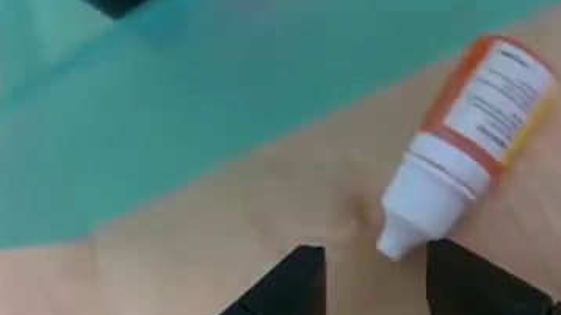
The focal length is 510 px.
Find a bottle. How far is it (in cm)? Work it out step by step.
Position in the image: (499, 91)
Opposite edges: (387, 254), (528, 50)
Apparent size = sqrt((528 - 387)**2 + (254 - 50)**2) = 248 px
Actual size ~ 5.1 cm
Distance from the camera = focal length * actual size / apparent size = 510 * 5.1 / 248 = 10.5 cm
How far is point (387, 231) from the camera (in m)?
0.107
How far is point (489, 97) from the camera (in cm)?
10.3
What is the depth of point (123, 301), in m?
0.130
